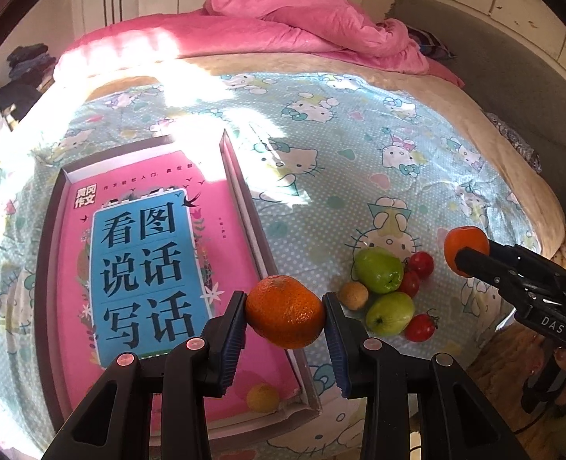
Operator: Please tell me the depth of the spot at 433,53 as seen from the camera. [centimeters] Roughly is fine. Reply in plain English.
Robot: The estimated depth of the spot at 433,53 from the camera is 102 cm.
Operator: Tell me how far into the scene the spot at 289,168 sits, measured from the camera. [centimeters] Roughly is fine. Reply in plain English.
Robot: The z-distance from the camera to the spot at 289,168 is 29 cm.
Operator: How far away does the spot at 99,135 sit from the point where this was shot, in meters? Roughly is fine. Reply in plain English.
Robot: In camera coordinates, the spot at 99,135 has a depth of 0.28 m.
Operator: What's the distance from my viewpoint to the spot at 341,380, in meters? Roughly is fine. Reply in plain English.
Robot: From the viewpoint of this photo, the spot at 341,380 is 0.07 m away.
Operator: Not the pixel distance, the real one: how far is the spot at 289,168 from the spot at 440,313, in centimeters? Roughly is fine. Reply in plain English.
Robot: The spot at 289,168 and the spot at 440,313 sit about 25 cm from each other.
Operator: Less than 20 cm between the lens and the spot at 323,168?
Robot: no
